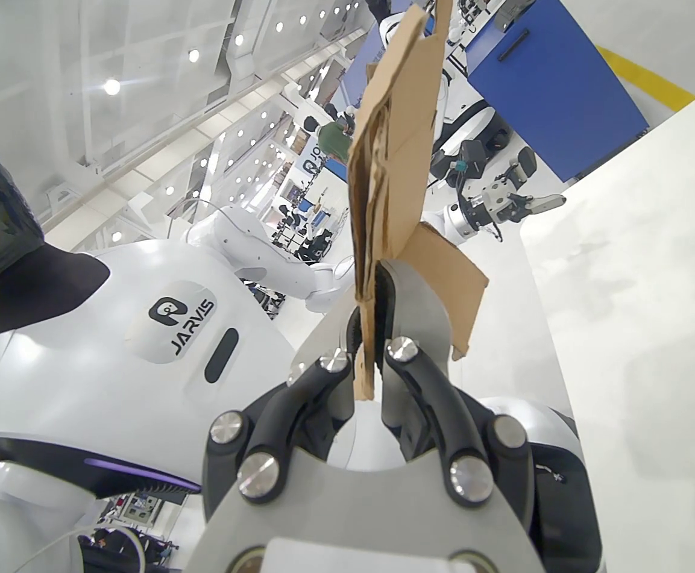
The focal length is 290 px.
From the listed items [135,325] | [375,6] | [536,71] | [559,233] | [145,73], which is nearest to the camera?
[135,325]

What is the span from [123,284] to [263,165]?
21.575 feet

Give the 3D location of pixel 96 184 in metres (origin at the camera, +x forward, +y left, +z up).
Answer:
(4.194, 3.633, 1.487)

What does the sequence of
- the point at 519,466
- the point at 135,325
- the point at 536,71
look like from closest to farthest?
the point at 519,466
the point at 135,325
the point at 536,71

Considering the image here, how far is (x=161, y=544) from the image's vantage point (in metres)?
3.862

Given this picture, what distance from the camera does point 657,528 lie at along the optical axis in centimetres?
26.3

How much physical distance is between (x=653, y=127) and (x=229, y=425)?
1.955 m

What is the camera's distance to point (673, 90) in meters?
1.168

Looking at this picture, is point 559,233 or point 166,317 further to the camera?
point 559,233

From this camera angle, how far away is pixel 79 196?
4.024m

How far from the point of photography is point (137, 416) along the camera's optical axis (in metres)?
0.267

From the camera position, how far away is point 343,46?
5.708 meters

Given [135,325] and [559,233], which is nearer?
[135,325]

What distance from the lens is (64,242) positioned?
3659mm

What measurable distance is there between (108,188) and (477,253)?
199.21 inches

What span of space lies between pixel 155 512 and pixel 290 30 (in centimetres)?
903.3

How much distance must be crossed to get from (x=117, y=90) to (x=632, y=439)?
5.532 m

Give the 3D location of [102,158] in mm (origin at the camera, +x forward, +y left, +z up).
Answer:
(4210, 3576, 1879)

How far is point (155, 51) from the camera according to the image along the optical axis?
3.815 meters

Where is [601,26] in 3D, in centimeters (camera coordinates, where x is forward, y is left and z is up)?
(191.3, -192.4, 197.8)

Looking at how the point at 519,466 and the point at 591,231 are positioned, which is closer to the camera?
the point at 519,466

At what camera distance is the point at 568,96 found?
1123 mm

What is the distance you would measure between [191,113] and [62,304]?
6.365 metres
